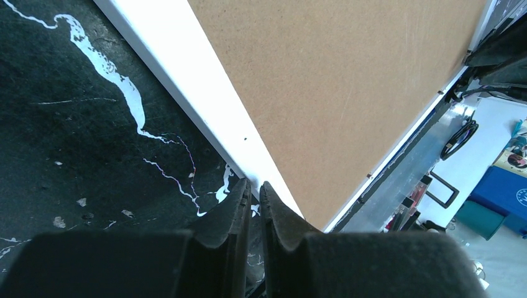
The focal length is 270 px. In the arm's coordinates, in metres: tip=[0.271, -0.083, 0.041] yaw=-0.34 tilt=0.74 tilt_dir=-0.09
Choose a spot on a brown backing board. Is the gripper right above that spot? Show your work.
Brown backing board: pixel (339, 65)
Going straight down, the gripper lands at: (226, 159)
Offset right in the picture ≈ 0.076 m
Offset up in the picture ≈ 0.044 m
Picture right, in the arm's axes = (cos(yaw), sin(yaw)) = (cos(-0.34), sin(-0.34)) = (0.943, -0.333)
Picture up, in the arm's axes = (-sin(yaw), cos(yaw)) = (0.333, 0.943)
Move = offset right * picture right + offset up * picture up = 0.076 * (0.943, -0.333) + 0.044 * (0.333, 0.943) = (0.086, 0.016) m
New position = tip + move = (0.271, -0.083) + (0.086, 0.016) = (0.357, -0.067) m
Distance to move = sqrt(0.086^2 + 0.016^2) = 0.087 m
Lined up (within 0.02 m)? 0.087 >= 0.02, so no
